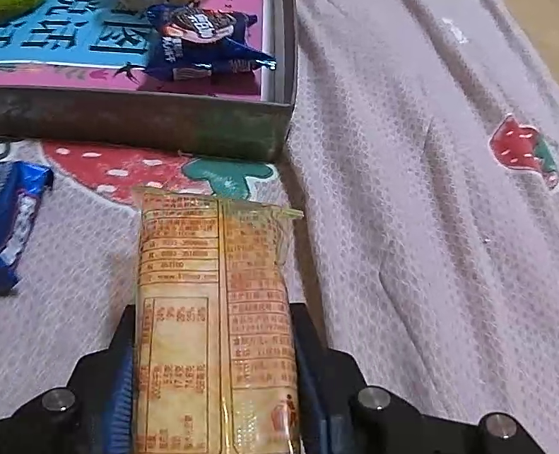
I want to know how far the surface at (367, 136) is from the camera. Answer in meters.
I'd say 0.224 meters.
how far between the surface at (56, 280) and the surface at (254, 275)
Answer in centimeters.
Roughly 8.7 centimeters.
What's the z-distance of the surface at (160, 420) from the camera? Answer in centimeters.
Estimated at 8.3 centimeters.
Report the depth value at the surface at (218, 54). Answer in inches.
Looks like 8.5 inches.
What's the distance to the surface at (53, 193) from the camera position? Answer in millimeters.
177 millimeters, roughly.
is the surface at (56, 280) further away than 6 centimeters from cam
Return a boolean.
true
